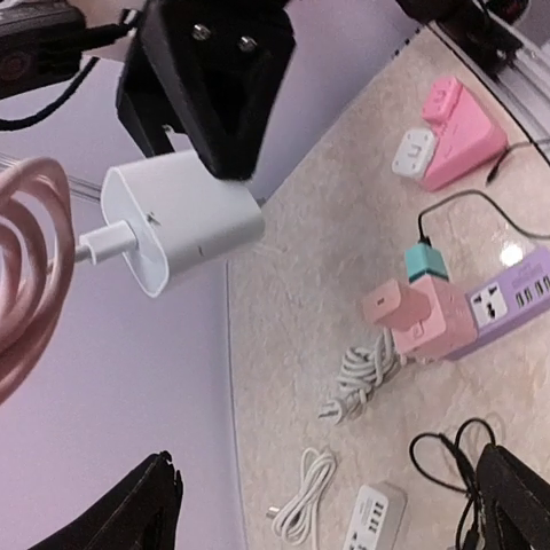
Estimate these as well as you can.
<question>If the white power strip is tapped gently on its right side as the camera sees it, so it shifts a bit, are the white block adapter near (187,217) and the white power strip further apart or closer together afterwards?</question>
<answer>Closer together</answer>
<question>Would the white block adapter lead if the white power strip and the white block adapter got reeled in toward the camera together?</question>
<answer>Yes</answer>
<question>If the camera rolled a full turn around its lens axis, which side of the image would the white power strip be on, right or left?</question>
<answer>Right</answer>
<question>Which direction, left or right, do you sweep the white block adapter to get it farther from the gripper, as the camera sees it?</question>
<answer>Left</answer>
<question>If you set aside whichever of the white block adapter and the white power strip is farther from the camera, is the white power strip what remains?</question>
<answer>No</answer>
